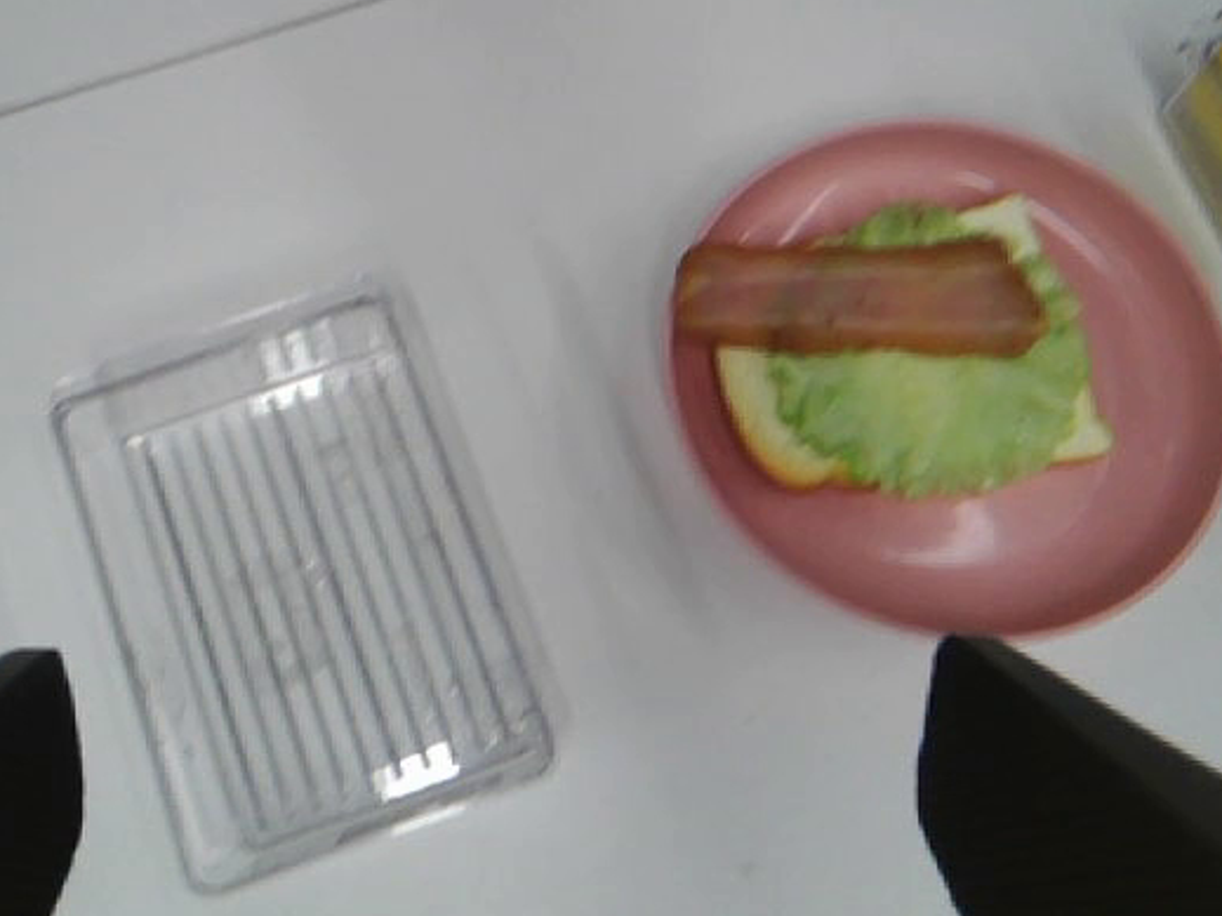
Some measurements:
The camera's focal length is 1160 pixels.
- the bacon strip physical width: 38 mm
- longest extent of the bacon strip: 133 mm
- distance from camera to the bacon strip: 440 mm
